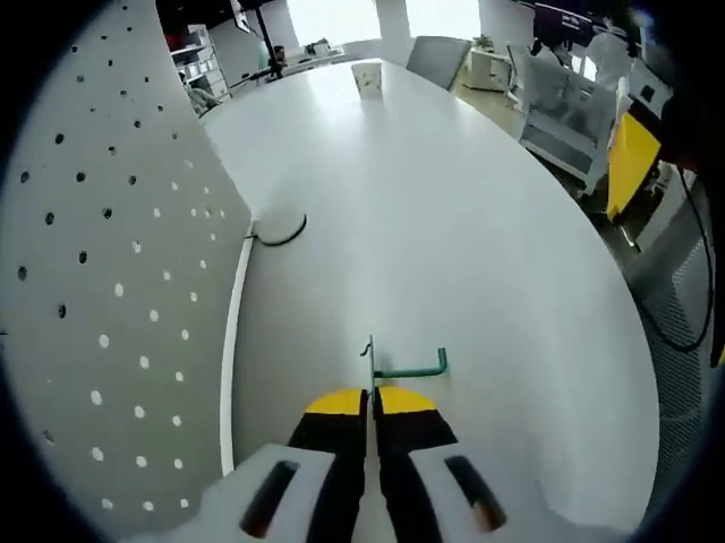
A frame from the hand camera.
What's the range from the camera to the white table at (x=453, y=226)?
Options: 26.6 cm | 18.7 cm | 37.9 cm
18.7 cm
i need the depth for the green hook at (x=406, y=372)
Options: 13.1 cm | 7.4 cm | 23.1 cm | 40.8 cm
13.1 cm
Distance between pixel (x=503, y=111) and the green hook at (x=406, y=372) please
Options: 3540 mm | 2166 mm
3540 mm
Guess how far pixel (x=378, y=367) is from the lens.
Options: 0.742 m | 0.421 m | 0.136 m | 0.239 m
0.136 m
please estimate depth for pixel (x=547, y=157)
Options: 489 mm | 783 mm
783 mm
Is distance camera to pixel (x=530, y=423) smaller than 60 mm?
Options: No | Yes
No
